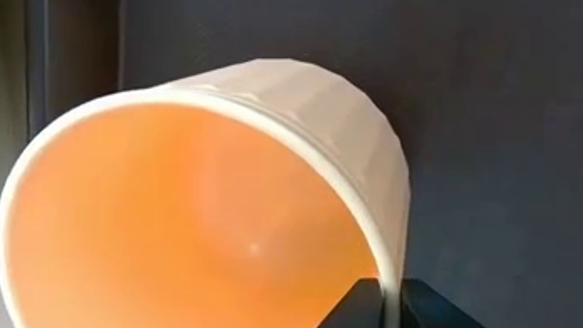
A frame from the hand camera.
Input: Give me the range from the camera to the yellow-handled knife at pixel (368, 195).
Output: No yellow-handled knife in view
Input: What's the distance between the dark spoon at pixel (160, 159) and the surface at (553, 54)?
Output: Not in frame
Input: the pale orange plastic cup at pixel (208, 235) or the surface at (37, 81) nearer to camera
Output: The pale orange plastic cup at pixel (208, 235)
